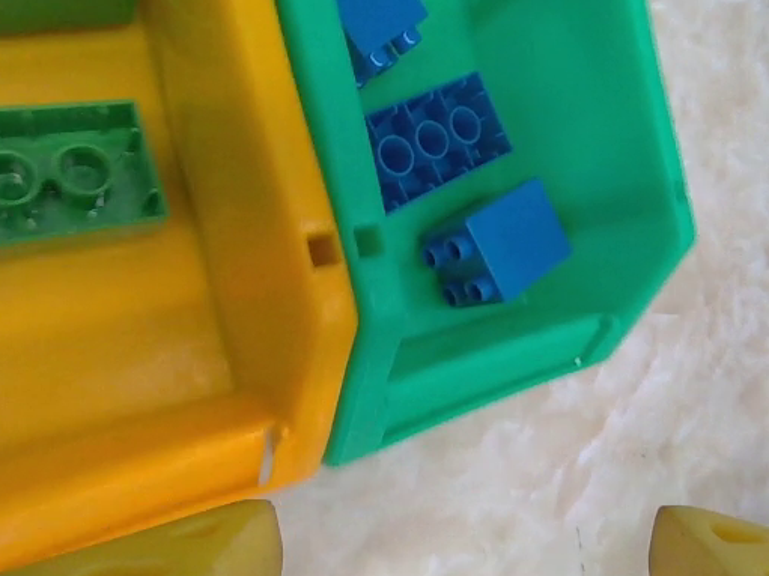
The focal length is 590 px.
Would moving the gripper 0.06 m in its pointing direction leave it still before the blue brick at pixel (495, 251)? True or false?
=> true
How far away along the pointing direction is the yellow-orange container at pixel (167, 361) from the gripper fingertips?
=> Still 7.7 cm.
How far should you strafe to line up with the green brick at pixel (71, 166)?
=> Should be 9.9 cm to the left.
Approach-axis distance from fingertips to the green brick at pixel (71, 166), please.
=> Around 7.9 cm to go.
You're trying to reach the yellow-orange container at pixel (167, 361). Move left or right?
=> The answer is left.
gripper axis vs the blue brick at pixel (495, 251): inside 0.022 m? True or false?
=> true
